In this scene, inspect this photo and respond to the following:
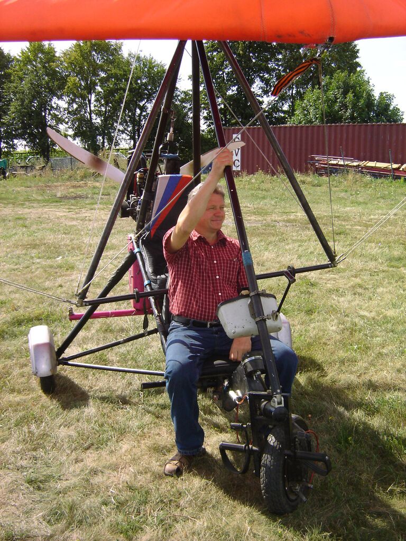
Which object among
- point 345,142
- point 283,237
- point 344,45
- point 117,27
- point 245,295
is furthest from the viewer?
point 344,45

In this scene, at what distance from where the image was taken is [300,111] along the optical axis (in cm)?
2809

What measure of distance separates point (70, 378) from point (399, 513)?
230 cm

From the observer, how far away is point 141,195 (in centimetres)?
365

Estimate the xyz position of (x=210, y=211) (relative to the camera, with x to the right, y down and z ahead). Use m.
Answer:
(0.04, -0.33, 2.65)

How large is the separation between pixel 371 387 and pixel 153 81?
26.5m

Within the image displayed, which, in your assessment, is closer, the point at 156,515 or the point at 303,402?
the point at 156,515

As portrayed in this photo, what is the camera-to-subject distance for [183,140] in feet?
91.2

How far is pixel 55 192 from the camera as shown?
15805 mm

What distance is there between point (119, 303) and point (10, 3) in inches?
143

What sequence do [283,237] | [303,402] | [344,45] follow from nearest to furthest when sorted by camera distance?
[303,402] < [283,237] < [344,45]

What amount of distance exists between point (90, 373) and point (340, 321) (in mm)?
2251

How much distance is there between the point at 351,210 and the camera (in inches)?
426

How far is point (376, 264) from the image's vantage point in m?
6.16

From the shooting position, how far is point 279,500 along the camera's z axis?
2031mm

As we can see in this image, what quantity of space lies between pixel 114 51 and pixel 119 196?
112 feet

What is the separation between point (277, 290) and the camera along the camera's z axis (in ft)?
17.0

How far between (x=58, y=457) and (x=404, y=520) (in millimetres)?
1749

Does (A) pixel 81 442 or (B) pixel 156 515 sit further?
(A) pixel 81 442

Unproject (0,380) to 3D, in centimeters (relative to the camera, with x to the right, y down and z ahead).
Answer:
(-144, 78, 337)

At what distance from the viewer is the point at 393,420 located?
2.82m

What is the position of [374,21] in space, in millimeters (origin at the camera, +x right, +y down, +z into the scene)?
(757, -1102, 2104)

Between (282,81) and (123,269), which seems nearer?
(282,81)
